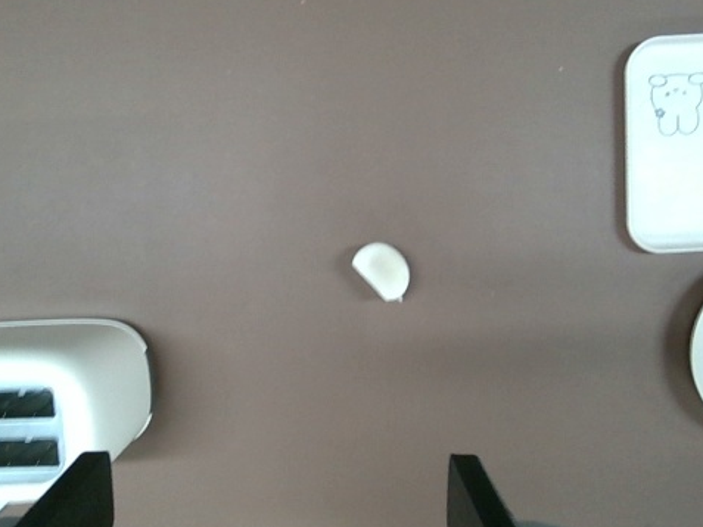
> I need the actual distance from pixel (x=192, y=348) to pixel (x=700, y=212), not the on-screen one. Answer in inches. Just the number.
22.0
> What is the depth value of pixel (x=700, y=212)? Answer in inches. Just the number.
24.5
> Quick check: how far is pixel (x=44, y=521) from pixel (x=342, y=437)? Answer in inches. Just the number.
20.7
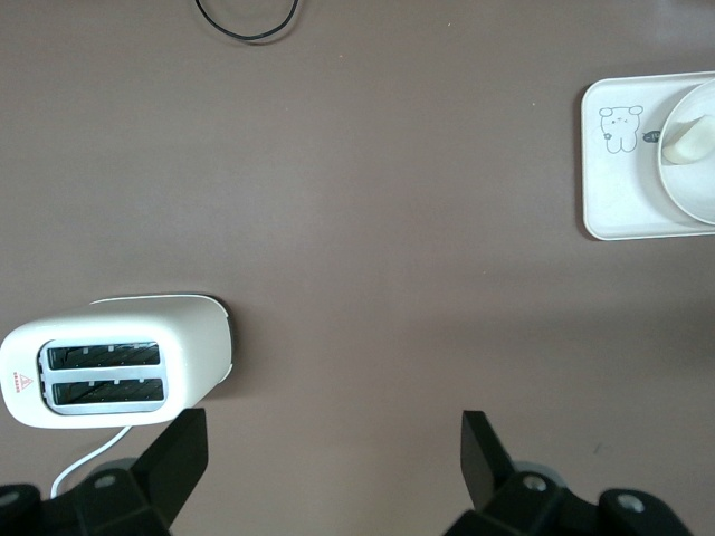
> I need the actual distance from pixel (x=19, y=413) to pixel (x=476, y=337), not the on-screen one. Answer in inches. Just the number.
22.7
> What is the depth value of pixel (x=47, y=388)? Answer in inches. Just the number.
19.2
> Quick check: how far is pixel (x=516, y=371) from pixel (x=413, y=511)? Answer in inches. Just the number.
10.4
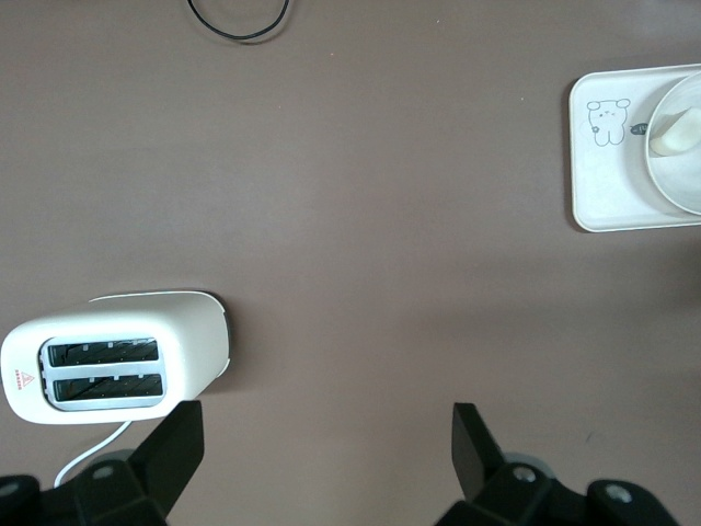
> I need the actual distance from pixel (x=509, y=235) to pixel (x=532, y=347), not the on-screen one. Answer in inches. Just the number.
6.8
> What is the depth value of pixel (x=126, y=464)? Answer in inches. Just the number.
4.4
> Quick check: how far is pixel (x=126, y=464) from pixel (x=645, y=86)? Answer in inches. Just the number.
29.0
